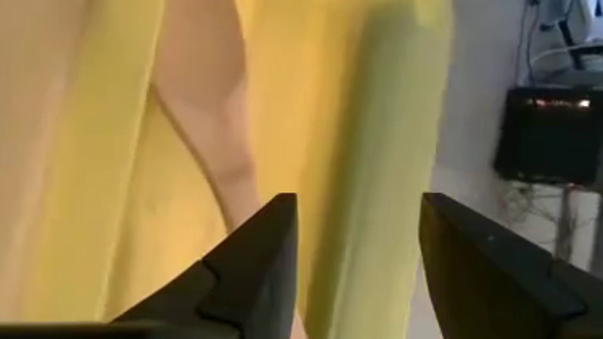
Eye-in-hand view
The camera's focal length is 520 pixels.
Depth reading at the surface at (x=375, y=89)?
Looks like 315 mm.
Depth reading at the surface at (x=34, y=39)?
Looks like 191 mm.
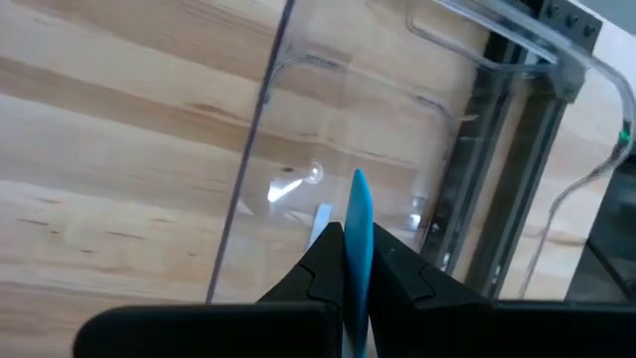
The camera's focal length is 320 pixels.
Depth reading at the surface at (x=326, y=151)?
Looks like 218 mm.
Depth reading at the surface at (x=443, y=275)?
Looks like 68 mm.
